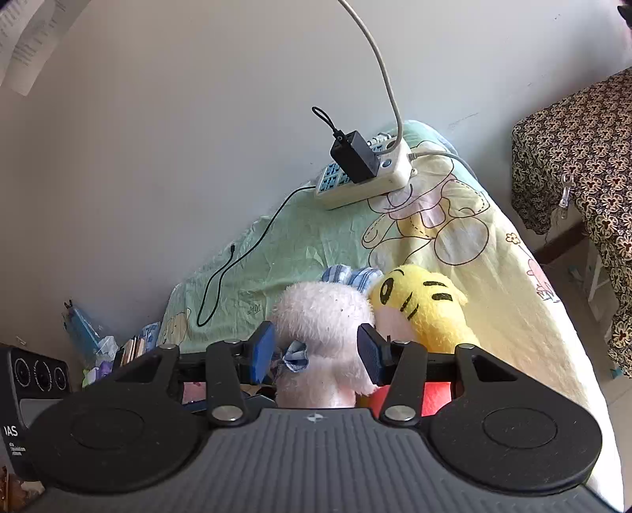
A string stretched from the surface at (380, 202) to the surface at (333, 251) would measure 3.6 inches.
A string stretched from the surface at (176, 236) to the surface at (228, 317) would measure 11.4 inches.
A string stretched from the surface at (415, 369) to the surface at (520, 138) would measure 23.1 inches.
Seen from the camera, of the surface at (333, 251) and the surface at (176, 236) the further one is the surface at (176, 236).
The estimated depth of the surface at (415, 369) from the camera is 2.9 inches.
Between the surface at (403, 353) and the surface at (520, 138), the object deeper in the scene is the surface at (520, 138).
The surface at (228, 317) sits 18.6 inches from the camera.
